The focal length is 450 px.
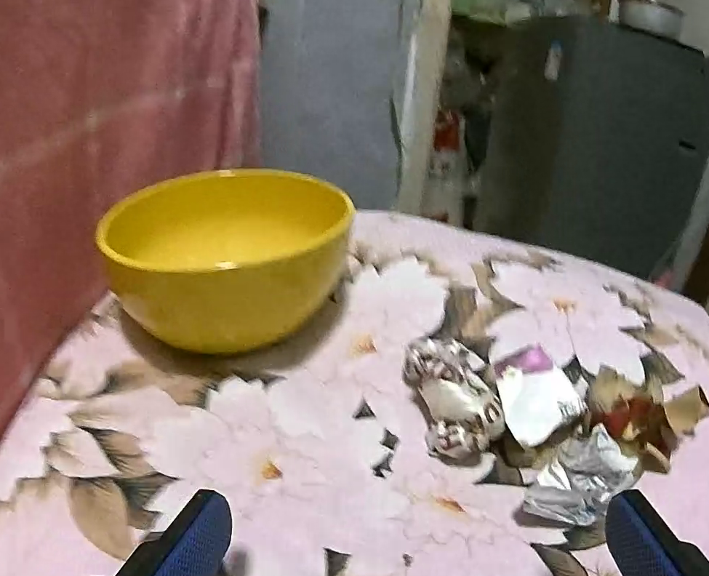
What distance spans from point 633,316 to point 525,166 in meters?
0.99

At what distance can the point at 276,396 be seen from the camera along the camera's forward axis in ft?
0.66

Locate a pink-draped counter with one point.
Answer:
[12, 132]

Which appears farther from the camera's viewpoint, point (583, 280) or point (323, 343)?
point (583, 280)

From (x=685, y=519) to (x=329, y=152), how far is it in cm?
61.4

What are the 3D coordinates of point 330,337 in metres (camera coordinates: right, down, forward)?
(-0.013, 0.026, 0.238)

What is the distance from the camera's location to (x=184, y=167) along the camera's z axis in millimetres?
358

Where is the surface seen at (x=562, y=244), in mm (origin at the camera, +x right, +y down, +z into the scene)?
(534, -128, 1075)

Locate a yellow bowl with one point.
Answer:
(227, 259)

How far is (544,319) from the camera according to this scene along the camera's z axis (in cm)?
23.6

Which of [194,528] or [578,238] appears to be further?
[578,238]

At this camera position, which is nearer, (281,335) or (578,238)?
(281,335)

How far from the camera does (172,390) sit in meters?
0.19

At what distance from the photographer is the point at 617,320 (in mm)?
233

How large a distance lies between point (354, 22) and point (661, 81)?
807 millimetres

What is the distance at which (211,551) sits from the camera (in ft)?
0.30

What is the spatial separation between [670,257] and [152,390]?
1.31 metres

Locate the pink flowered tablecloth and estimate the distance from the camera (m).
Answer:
(339, 495), 0.155 m

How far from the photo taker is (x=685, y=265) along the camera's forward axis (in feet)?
3.05

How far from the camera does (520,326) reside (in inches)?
9.20
